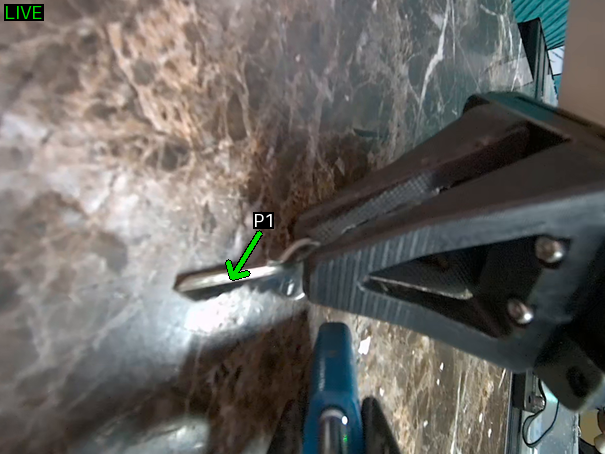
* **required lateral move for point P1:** left
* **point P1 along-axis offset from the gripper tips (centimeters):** 1.5
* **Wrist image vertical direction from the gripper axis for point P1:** up
